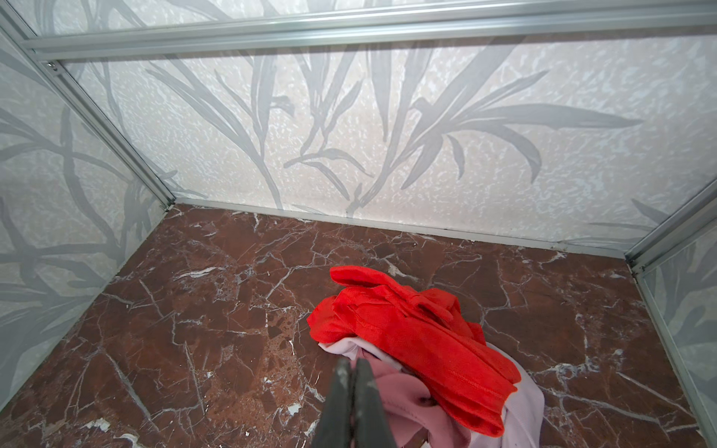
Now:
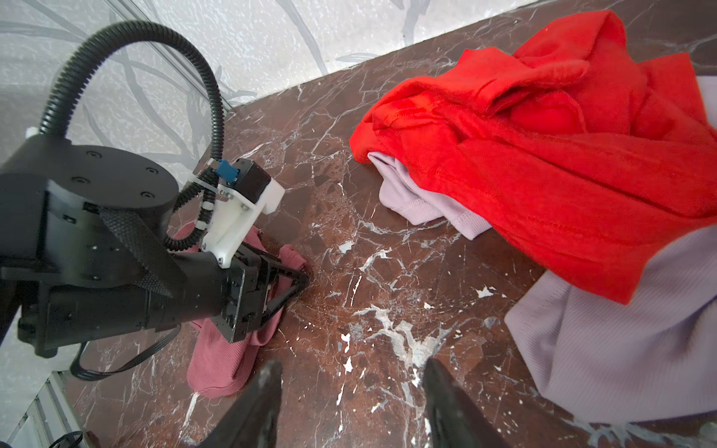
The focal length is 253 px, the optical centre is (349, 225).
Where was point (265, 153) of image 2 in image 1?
[217, 280]
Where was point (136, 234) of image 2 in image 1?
out of view
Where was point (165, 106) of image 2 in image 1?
[100, 196]
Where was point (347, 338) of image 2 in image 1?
out of view
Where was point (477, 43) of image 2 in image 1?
[392, 249]
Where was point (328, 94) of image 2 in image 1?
[283, 239]
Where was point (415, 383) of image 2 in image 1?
out of view
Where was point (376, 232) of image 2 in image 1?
[319, 399]
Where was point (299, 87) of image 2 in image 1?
[256, 217]
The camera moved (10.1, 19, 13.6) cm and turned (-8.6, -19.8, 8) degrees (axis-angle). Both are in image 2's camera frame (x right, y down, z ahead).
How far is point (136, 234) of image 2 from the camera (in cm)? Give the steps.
In image 1: out of view, so can't triangulate
Depth by eye ≈ 13.9 cm
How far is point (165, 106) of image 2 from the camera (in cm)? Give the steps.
In image 1: (100, 196)
Lens distortion: small, but non-square pixels can throw off triangulation
Depth by eye ≈ 68.1 cm
